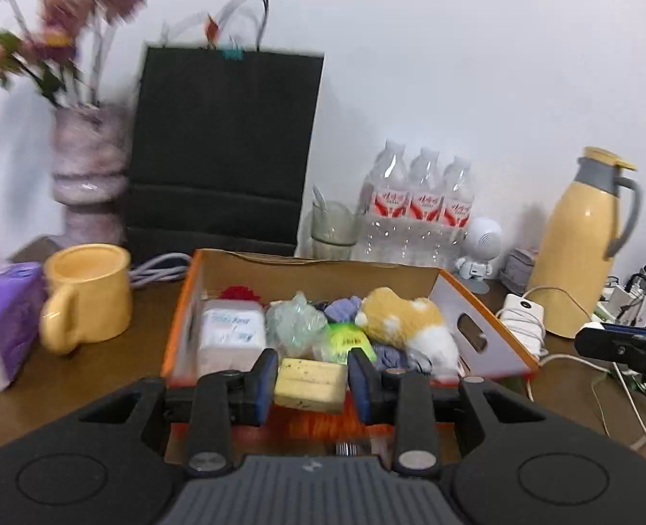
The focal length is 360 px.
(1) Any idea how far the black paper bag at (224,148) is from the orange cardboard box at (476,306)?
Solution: Approx. 0.378 m.
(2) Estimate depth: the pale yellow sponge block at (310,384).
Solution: Approx. 0.124 m.
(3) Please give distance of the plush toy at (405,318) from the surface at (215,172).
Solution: Approx. 0.306 m.
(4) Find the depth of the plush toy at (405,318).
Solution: Approx. 0.374 m.
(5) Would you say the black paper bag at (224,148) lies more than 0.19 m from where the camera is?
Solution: Yes.
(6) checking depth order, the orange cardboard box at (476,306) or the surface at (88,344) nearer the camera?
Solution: The surface at (88,344).
